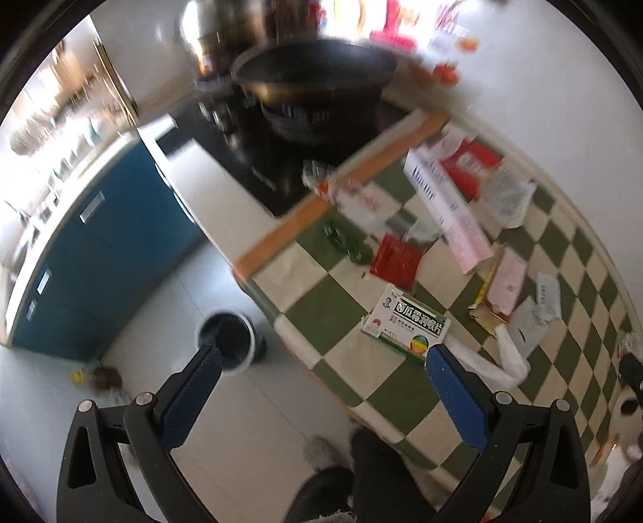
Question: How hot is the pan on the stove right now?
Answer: Can't tell from a photo.

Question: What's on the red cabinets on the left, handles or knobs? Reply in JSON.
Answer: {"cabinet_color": "blue", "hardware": "handles", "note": "the cabinets are blue, not red"}

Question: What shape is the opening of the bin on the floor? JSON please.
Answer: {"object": "floor bin", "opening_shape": "round"}

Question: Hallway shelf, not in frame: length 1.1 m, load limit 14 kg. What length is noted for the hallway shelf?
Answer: The hallway shelf is noted as 1.1 m long.

Question: How far into the scene is the red packet @ (395,258), counting from the camera? Use millimeters. Roughly is fine.
Answer: 312

